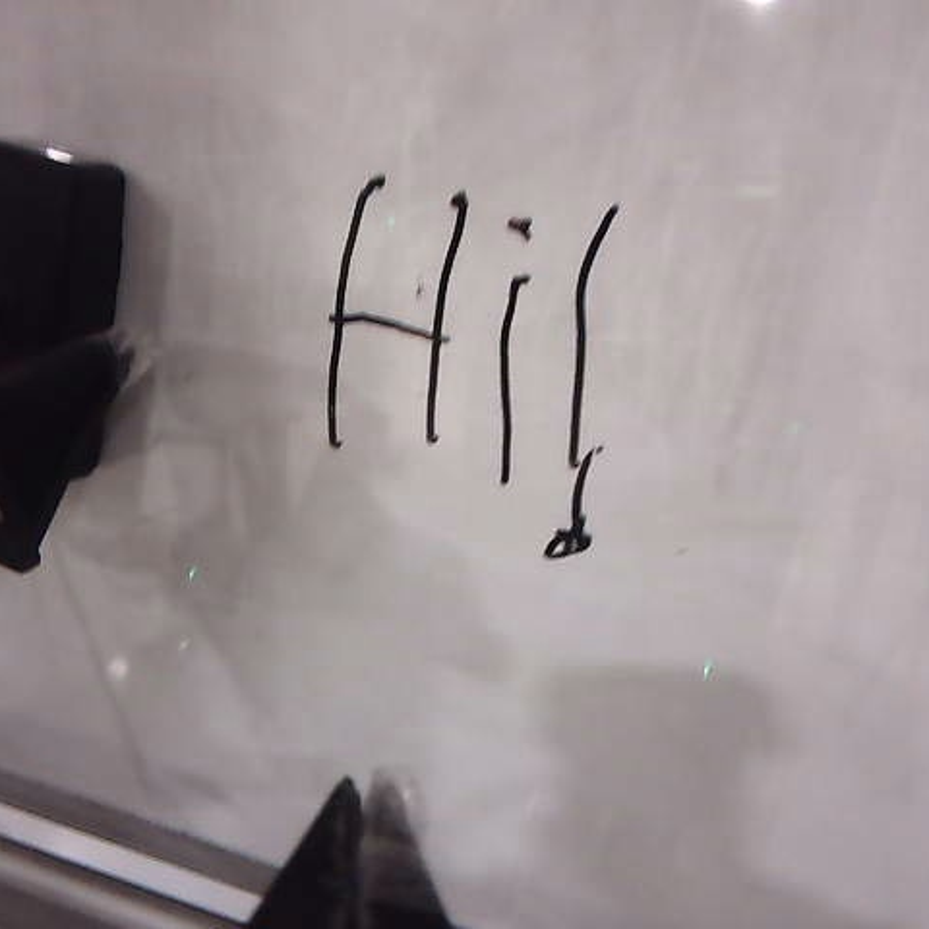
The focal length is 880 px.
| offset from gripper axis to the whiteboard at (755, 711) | 11.7 cm to the right, then 15.4 cm down |
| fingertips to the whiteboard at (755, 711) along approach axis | 15.8 cm |
